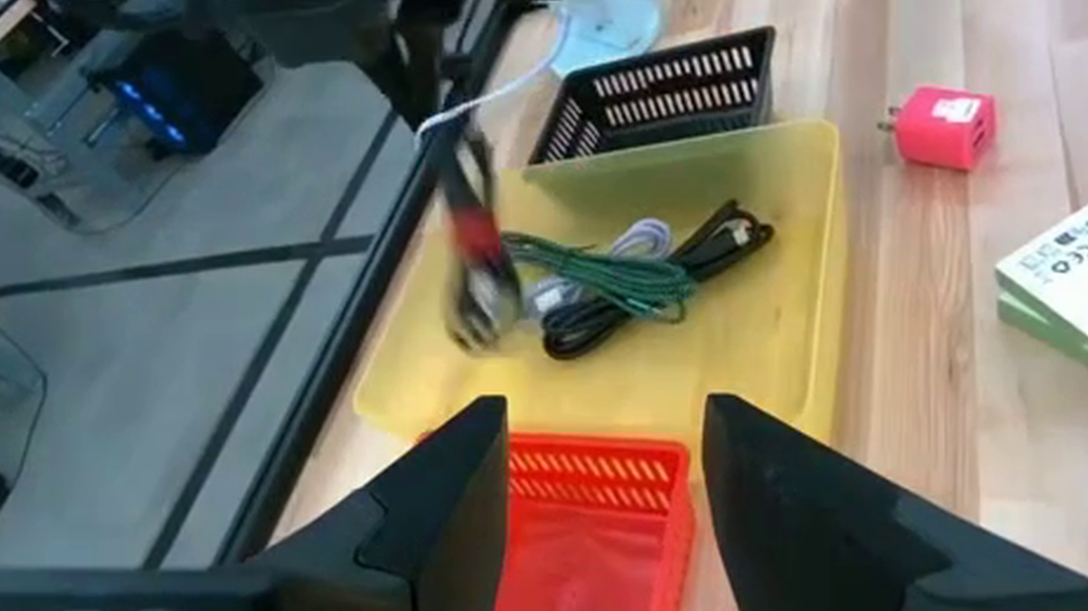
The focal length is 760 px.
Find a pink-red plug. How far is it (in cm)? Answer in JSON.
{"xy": [943, 125], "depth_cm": 39.7}
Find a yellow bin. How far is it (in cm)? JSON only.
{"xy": [755, 346], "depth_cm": 40.5}
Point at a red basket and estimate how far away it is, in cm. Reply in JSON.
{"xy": [598, 511], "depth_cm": 38.2}
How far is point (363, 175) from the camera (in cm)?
245.5
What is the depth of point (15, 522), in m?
2.163
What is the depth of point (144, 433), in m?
2.135
